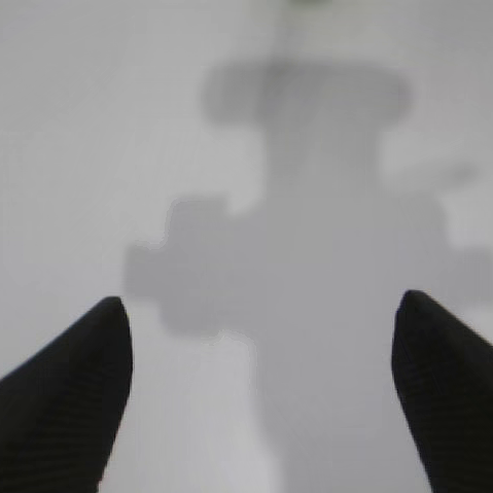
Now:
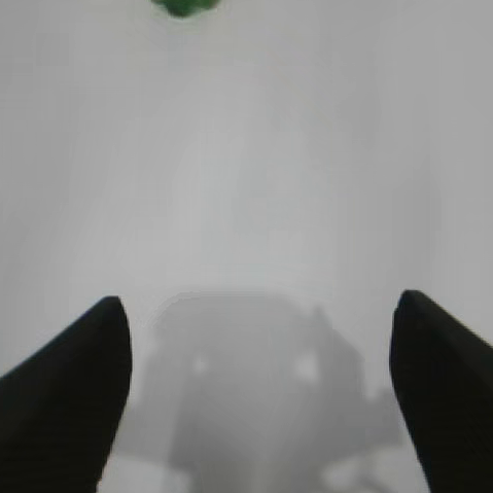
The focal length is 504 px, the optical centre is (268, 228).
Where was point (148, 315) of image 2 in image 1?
out of view
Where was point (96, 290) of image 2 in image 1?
out of view
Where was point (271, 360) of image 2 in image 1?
out of view
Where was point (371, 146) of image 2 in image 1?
out of view
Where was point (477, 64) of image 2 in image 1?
out of view
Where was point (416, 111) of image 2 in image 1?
out of view
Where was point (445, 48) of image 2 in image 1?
out of view
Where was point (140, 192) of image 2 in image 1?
out of view
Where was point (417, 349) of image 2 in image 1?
on the gripper
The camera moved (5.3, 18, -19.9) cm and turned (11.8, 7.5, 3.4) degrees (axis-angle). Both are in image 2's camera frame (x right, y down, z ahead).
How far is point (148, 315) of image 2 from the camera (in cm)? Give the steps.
In image 1: out of view, so can't triangulate
Depth ≈ 28.2 cm
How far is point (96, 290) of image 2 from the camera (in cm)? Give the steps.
In image 1: out of view, so can't triangulate
Depth ≈ 28.7 cm
